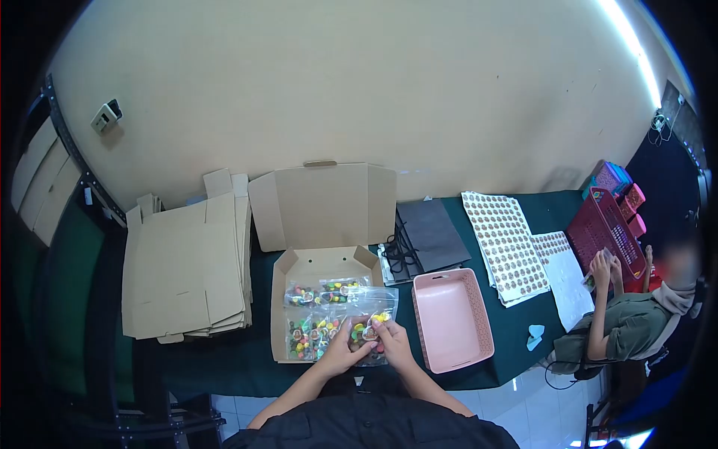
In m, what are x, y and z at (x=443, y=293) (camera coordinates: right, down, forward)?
(0.269, 0.220, 0.713)

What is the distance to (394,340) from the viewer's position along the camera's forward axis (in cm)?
39.0

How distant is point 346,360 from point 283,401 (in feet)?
0.530

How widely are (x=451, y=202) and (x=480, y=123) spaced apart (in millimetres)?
370

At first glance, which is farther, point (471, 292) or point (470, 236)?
point (470, 236)

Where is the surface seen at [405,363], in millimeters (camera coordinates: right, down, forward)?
(81, 254, 372)

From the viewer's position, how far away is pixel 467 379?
0.540 m

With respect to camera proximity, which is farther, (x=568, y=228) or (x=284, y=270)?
(x=568, y=228)

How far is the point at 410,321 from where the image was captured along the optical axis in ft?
2.313

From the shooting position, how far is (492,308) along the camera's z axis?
26.72 inches

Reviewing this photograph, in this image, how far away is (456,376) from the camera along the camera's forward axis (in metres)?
0.549

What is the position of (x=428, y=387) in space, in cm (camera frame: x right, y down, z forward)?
(12.7, 31.1, 35.6)

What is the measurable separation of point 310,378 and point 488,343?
1.867 ft

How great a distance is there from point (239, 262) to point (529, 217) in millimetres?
1284

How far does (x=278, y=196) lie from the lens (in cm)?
71.6

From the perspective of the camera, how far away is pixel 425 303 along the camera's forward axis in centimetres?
65.8

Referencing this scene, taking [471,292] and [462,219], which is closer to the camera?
[471,292]

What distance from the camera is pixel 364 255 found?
0.770 meters

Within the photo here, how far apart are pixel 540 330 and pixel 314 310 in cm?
84.8

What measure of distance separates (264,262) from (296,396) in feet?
1.700

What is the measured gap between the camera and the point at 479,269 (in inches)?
30.48
